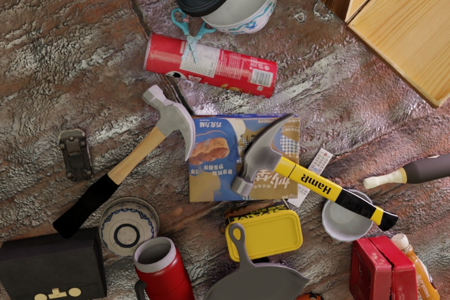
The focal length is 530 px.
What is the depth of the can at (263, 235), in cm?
100.4
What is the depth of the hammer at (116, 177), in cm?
94.5
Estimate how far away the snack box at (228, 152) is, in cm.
98.9
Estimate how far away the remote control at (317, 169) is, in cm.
104.3
